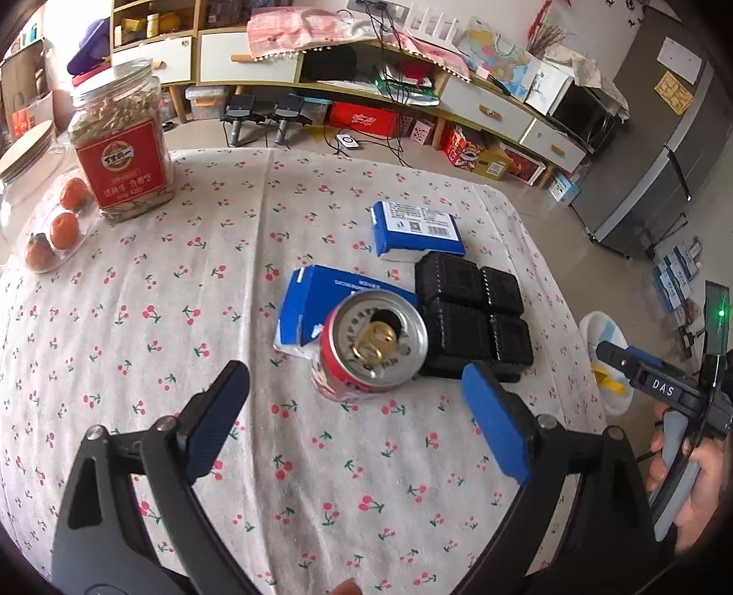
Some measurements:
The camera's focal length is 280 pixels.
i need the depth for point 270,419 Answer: 167 millimetres
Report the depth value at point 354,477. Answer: 160 millimetres
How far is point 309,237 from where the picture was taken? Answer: 259 millimetres
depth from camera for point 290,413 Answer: 175 millimetres
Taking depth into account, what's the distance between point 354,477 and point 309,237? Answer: 207 millimetres
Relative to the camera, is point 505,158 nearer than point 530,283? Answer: No
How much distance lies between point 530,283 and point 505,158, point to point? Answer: 1059 millimetres
